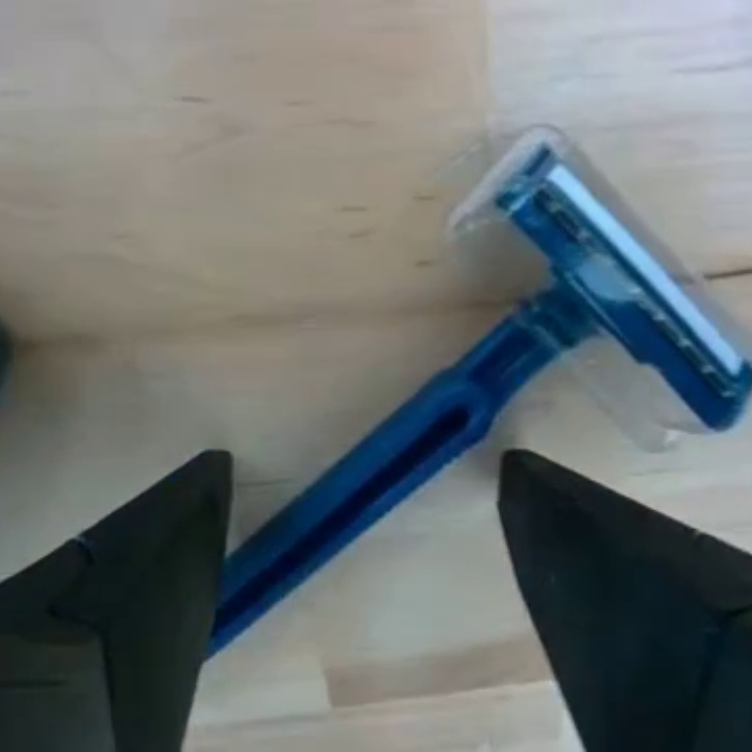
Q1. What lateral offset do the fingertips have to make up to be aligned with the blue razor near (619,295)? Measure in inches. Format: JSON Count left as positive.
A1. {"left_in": -1.2}

